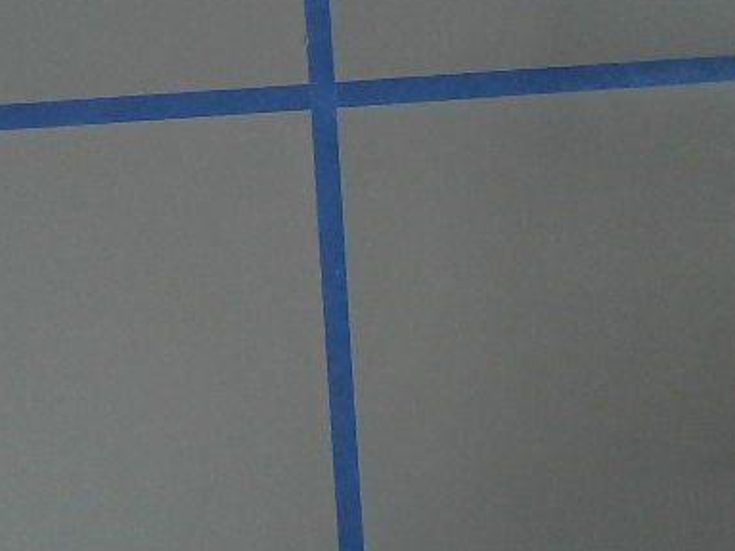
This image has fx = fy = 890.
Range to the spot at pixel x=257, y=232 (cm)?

34.4 centimeters

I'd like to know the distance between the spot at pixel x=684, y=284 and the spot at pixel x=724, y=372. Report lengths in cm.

3.8 centimeters

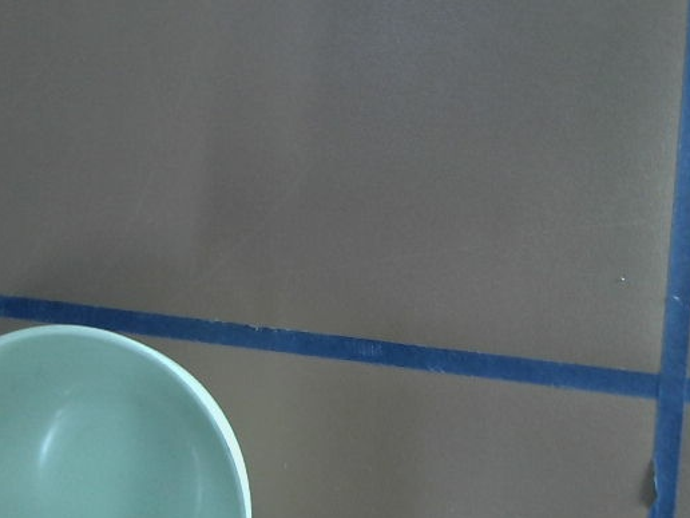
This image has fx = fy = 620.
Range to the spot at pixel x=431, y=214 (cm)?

26.3 centimeters

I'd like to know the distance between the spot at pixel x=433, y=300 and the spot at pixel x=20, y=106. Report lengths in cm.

20.5 centimeters

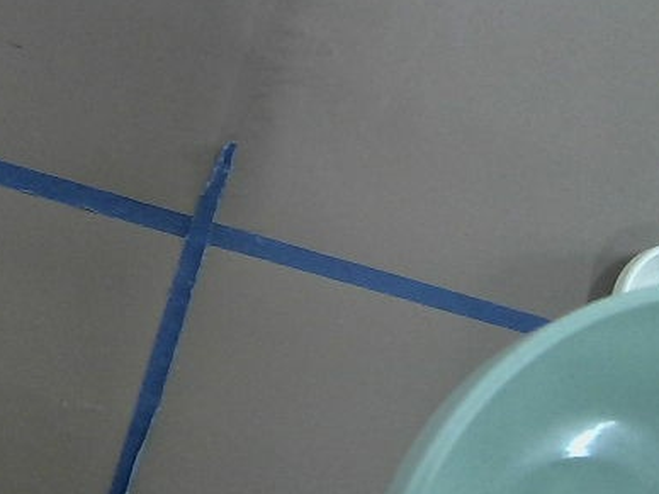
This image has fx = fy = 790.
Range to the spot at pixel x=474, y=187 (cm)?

38.1 centimeters

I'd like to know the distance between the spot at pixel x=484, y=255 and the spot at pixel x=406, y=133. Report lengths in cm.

7.0 centimeters

